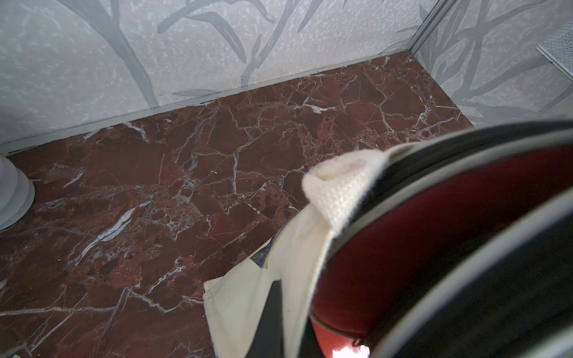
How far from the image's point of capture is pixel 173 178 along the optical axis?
363 millimetres

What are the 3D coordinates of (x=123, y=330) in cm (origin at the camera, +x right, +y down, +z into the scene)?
(-22.1, 19.5, 27.3)

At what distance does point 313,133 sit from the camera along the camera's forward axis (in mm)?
458

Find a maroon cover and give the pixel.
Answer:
[418, 248]

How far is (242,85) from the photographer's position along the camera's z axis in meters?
0.49

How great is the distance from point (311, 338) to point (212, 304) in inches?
10.88

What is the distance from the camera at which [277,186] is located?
395 mm

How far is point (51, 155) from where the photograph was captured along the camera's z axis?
339mm

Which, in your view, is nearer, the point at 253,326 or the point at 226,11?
the point at 253,326

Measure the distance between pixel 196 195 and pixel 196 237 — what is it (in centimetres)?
6.9

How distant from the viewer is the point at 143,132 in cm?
38.6

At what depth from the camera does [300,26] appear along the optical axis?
1.453ft

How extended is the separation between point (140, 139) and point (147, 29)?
0.17 m

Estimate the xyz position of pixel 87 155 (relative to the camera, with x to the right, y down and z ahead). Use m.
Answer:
(-0.346, -0.037, 0.350)

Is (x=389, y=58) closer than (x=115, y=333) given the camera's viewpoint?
No

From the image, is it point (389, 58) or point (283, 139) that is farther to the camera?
point (389, 58)

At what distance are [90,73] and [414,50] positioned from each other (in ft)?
2.88

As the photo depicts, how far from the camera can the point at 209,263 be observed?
32.3 cm
